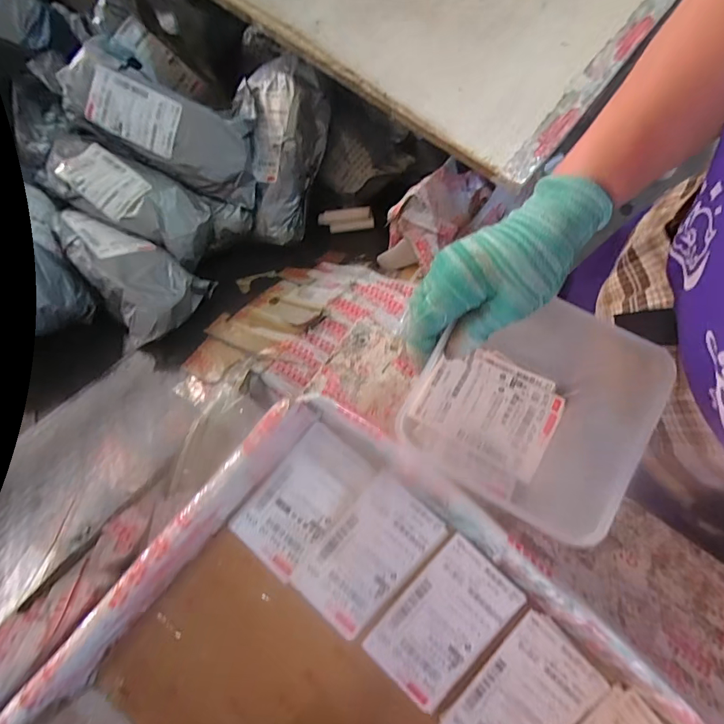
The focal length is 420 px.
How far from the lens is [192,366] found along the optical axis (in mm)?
528

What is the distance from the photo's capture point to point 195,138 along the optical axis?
1.991 feet

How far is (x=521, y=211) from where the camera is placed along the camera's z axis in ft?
0.917

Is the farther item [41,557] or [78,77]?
[78,77]

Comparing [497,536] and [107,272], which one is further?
[107,272]

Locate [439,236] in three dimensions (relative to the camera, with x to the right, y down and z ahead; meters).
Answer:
(0.108, -0.174, 0.582)

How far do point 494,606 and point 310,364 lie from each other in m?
0.317

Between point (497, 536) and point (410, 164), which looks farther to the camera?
point (410, 164)

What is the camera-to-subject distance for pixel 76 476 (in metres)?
0.448

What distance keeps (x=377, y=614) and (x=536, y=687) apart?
0.491 ft

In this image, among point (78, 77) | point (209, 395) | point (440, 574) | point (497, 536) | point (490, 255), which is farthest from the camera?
point (78, 77)

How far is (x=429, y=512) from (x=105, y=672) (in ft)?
1.087

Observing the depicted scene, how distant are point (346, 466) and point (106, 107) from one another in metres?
0.611

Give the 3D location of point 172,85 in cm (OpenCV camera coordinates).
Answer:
(-32.5, -47.4, 71.7)

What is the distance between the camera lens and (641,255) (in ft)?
1.226

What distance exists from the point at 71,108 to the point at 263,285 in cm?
37.4

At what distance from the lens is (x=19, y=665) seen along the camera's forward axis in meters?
0.353

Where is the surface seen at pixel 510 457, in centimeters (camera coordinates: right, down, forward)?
(14.4, 9.3, 40.7)

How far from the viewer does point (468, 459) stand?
0.408 meters

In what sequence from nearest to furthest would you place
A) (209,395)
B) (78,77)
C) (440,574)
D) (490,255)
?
(490,255)
(440,574)
(209,395)
(78,77)

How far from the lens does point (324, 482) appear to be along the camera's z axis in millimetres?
410

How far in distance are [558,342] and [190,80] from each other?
74.6cm

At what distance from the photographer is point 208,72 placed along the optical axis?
771 millimetres
